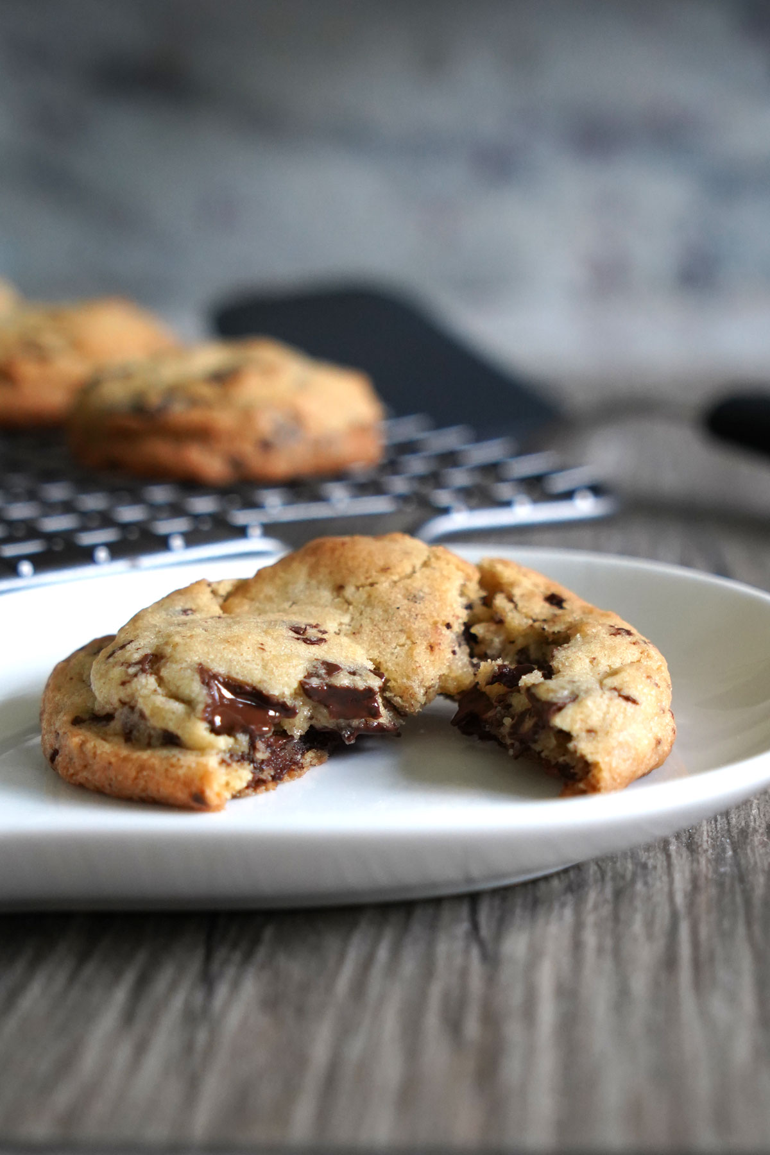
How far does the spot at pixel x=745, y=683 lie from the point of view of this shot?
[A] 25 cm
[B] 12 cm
[A]

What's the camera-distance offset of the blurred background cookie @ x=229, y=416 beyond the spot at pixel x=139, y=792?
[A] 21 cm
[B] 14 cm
[A]

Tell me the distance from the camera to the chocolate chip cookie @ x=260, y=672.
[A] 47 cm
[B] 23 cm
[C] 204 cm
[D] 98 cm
[B]

